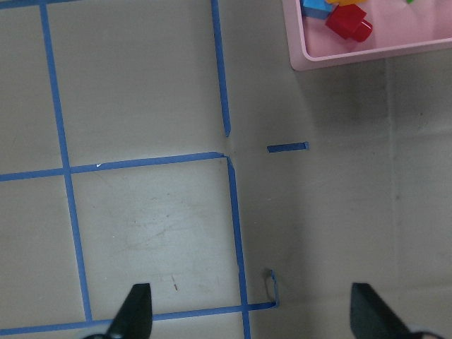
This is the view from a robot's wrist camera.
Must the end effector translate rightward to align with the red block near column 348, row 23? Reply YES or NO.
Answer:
YES
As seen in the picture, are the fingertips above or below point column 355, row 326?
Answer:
above
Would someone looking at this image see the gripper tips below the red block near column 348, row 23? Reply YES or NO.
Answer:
YES
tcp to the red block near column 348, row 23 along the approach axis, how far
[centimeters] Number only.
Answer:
30.8
